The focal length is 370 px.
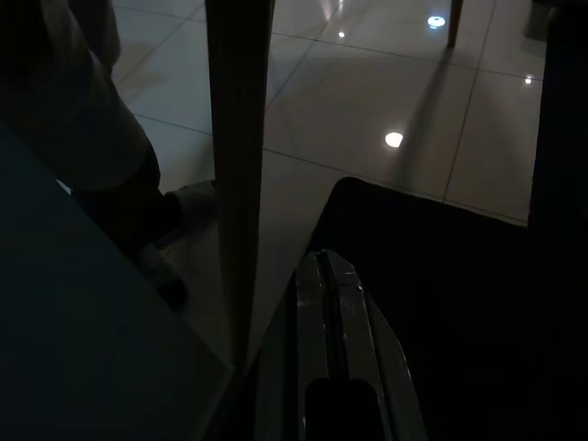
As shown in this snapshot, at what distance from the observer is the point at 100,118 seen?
35.3 centimetres

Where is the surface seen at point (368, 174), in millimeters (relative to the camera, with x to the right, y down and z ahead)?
(189, -115, 962)

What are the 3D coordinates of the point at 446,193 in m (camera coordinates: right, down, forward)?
(0.373, -0.061, 0.914)

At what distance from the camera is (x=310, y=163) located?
100.1 centimetres

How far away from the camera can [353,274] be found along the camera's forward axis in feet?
0.300

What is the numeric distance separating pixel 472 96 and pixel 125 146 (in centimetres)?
105.5

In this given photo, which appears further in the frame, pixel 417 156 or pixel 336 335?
pixel 417 156

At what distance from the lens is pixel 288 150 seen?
102.5 cm

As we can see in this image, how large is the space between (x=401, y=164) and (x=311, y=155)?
0.787 ft

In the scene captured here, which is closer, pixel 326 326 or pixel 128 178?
pixel 326 326

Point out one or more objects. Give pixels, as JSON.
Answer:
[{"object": "wooden table leg", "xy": [237, 165]}]

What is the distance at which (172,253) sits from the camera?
0.875m

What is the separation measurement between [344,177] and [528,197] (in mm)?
449

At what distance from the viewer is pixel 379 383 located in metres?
0.069

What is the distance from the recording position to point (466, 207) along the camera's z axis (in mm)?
888

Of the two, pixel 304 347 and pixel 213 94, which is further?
pixel 213 94

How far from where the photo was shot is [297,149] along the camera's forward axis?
1.026 metres

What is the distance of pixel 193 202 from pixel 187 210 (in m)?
0.023
